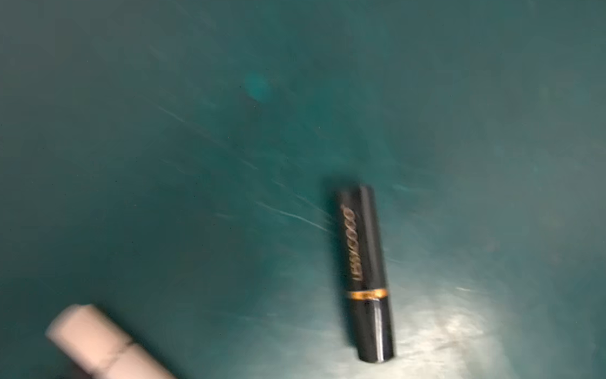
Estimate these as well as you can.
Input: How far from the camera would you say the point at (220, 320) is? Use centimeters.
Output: Approximately 17.9 centimeters.
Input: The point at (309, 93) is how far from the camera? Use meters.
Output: About 0.198 meters from the camera.
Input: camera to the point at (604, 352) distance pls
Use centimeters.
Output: Approximately 19.7 centimeters.
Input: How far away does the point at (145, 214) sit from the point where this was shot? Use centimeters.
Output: The depth is 18.1 centimeters.
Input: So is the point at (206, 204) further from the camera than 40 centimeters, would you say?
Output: Nope
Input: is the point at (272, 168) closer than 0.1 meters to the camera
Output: Nope
